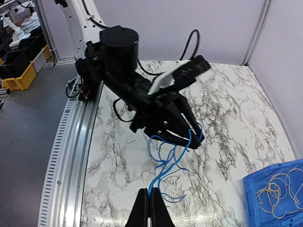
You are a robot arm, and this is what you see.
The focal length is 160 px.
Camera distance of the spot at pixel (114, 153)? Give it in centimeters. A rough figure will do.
44 centimeters
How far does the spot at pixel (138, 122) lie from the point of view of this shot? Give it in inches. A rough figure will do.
10 inches
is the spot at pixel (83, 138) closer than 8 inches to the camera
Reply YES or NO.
NO
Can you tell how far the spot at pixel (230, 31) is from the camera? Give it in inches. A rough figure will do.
26 inches
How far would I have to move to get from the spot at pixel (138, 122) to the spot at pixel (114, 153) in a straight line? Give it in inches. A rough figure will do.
9 inches
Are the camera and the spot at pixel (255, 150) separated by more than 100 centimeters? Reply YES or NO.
NO
